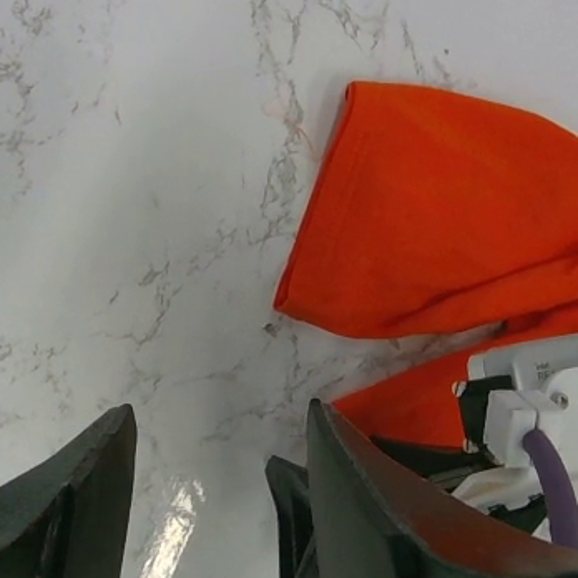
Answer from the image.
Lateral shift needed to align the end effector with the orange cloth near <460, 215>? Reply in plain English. To be in line with the orange cloth near <460, 215>, the fingertips should slide 13.7 cm to the right.
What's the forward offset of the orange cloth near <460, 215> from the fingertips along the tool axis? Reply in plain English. The forward offset of the orange cloth near <460, 215> from the gripper's fingertips along the gripper's pointing direction is 21.1 cm.
